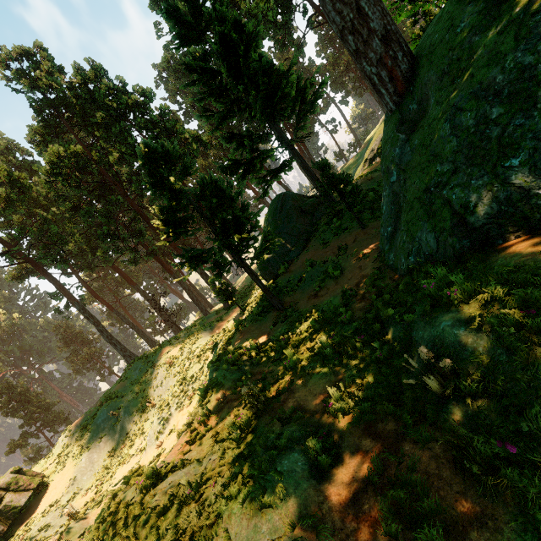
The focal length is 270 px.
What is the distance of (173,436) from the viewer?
13.7m

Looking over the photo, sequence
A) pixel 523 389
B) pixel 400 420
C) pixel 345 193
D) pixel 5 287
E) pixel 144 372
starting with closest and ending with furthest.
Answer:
pixel 523 389
pixel 400 420
pixel 345 193
pixel 144 372
pixel 5 287

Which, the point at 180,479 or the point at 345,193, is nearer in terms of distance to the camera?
the point at 180,479

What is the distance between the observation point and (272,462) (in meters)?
4.59

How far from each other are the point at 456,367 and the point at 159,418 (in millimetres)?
16122

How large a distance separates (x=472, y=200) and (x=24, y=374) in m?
94.1

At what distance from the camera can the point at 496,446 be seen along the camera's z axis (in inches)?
110

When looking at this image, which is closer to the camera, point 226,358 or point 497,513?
point 497,513

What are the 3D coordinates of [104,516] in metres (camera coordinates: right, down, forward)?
(-3.75, 5.57, 6.11)

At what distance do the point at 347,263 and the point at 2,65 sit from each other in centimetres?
3358

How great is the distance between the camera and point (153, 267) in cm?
7112

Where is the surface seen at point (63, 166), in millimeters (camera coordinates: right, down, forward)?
(-19412, -9805, 25406)

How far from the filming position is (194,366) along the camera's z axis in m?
17.0

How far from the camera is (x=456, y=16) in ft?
24.0

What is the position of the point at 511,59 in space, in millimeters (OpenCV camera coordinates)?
(4384, -3831, 4914)

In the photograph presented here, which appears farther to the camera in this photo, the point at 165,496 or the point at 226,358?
the point at 226,358

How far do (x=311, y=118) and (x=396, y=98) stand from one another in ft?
191

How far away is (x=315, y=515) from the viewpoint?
3.63 m

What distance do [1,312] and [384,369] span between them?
292 ft

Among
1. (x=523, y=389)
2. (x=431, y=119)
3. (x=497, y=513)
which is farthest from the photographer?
(x=431, y=119)

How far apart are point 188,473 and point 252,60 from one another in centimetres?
1538

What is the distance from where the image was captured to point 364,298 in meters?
8.19

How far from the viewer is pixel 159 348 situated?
24953mm
